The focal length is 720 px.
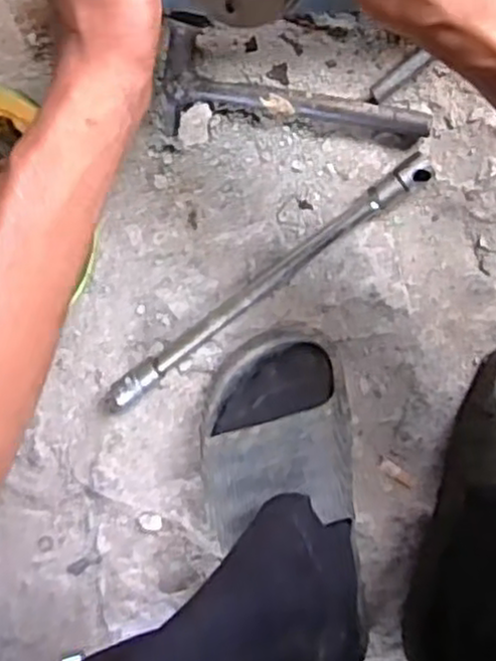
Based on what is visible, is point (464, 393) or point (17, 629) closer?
point (464, 393)

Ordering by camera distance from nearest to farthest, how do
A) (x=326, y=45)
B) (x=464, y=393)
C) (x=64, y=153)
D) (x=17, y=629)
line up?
(x=64, y=153)
(x=326, y=45)
(x=464, y=393)
(x=17, y=629)

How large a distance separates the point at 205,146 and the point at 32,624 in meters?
0.416

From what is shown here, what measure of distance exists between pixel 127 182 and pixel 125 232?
0.040m

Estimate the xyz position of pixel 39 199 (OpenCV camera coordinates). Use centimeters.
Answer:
(-9.4, -6.0, 33.2)

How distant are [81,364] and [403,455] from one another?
0.886 feet

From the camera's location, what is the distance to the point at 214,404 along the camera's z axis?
22.31 inches

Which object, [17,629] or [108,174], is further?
[17,629]

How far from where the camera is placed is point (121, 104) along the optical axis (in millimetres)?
351

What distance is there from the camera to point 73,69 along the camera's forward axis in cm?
34.2

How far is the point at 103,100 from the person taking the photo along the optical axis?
34.6 centimetres

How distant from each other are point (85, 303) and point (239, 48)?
9.33 inches

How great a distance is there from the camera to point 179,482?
61.5 centimetres

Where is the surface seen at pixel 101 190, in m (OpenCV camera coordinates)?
(-0.072, -0.069, 0.358)

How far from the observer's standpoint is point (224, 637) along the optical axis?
1.038ft

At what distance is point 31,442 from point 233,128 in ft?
0.983

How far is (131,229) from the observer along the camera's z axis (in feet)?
1.897

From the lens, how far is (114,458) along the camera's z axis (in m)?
0.620

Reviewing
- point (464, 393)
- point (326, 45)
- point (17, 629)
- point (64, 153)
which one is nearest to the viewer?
point (64, 153)

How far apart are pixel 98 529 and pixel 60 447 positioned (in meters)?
0.075

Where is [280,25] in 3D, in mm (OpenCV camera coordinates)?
(24, -235, 530)

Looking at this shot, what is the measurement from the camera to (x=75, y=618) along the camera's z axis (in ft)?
2.150

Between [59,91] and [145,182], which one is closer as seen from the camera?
[59,91]
